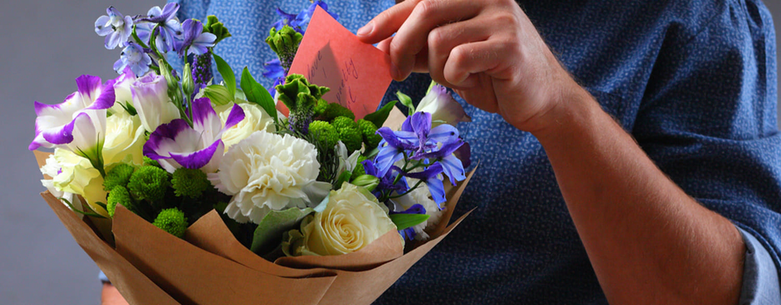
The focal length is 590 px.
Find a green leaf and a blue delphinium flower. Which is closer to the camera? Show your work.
Green leaf: pixel (276, 228), depth ≈ 37.6 cm
Blue delphinium flower: pixel (417, 142), depth ≈ 41.6 cm
Compare the depths: 37.6 < 41.6
Answer: green leaf
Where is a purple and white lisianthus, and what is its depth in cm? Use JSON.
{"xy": [192, 139], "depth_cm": 38.1}
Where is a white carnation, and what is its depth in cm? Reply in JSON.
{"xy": [268, 176], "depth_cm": 37.3}
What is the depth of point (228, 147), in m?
0.384
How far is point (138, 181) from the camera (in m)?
0.370
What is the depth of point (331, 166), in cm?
43.0
